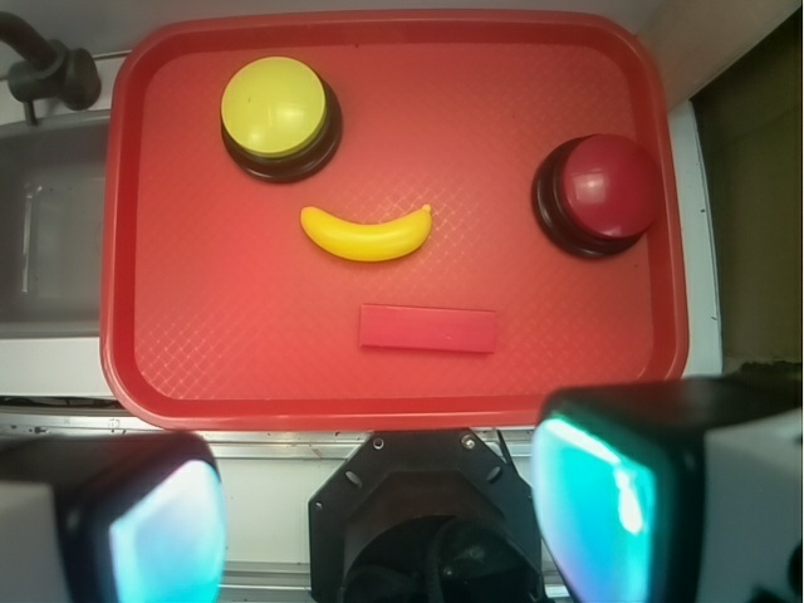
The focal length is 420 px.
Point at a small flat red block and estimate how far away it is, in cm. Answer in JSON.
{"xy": [427, 331], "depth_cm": 28.4}
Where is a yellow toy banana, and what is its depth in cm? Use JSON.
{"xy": [368, 234], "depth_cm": 28.1}
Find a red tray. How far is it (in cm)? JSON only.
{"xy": [529, 76], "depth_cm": 31.4}
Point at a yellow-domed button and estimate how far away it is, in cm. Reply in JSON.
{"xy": [277, 113], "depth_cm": 27.4}
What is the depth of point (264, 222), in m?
0.30
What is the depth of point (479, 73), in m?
0.31
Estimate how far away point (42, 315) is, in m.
0.29
